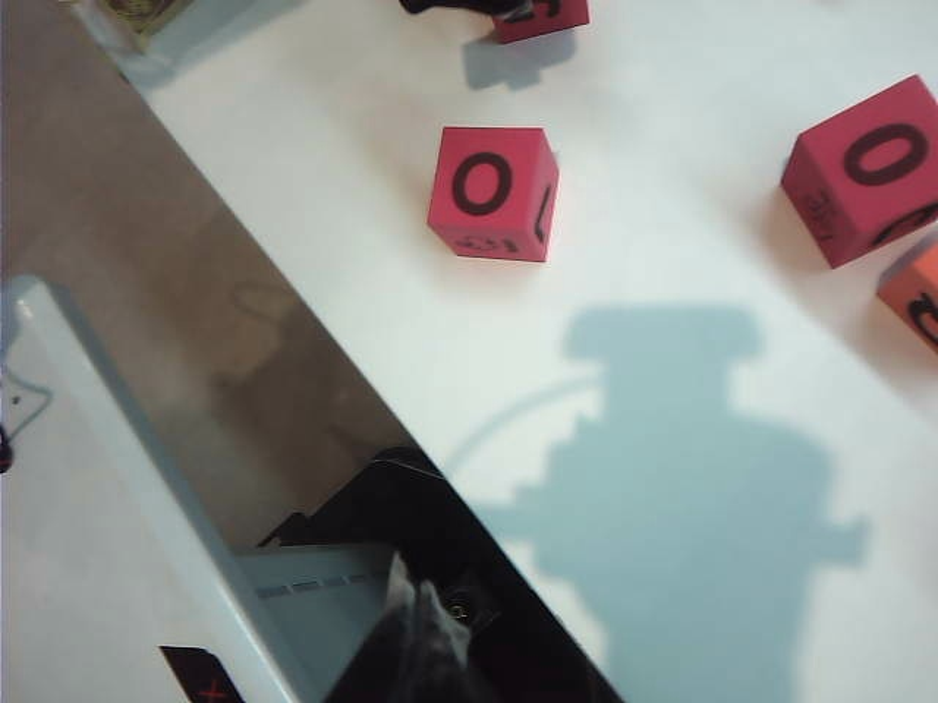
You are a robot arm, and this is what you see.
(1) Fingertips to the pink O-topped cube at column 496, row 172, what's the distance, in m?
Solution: About 0.251 meters
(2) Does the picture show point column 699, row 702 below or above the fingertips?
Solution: Below
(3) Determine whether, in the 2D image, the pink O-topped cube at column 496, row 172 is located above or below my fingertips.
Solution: Above
